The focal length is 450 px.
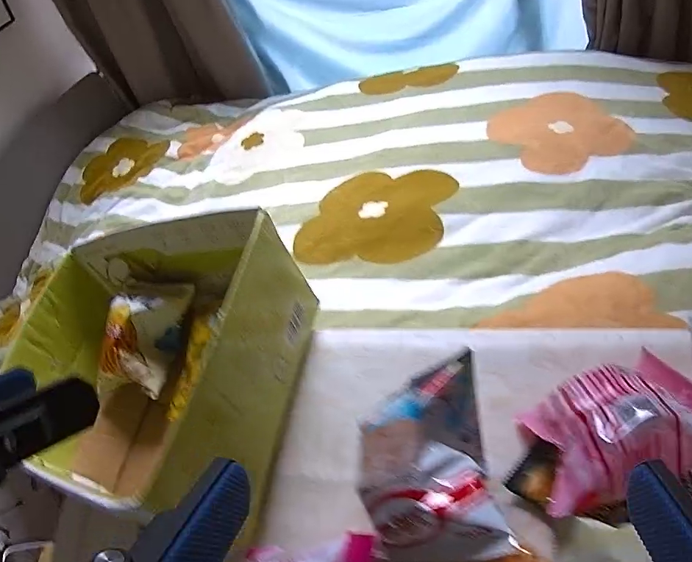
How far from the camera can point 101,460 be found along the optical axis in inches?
15.91

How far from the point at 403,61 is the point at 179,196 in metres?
0.84

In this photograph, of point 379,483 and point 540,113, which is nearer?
point 379,483

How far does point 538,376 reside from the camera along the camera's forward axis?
31.1 cm

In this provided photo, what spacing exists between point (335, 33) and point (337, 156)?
0.69 meters

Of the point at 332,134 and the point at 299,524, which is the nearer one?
the point at 299,524

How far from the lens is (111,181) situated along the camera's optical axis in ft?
3.95

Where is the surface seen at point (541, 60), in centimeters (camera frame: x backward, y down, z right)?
(-94.8, -56.3, 45.0)

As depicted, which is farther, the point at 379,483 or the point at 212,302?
the point at 212,302

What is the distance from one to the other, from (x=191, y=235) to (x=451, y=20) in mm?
1221

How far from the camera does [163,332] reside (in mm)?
441

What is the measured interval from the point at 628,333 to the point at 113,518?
507 mm

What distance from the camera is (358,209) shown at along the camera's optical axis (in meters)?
0.81

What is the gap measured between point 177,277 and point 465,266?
1.331 feet

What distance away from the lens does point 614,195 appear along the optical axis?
0.64 metres

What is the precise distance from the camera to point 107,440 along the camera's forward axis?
16.53 inches

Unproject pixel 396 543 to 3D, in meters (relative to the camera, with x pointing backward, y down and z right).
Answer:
(-0.241, 0.159, 0.025)

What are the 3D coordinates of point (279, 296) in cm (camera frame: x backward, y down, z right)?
(-36.1, 1.1, -5.3)

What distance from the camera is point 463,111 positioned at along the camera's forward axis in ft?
3.00

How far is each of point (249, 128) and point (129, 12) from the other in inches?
28.92

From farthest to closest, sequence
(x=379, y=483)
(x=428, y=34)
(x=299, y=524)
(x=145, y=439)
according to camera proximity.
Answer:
(x=428, y=34)
(x=145, y=439)
(x=299, y=524)
(x=379, y=483)

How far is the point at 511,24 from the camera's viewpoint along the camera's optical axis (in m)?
1.19

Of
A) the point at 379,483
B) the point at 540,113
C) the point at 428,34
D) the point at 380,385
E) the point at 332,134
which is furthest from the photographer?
the point at 428,34
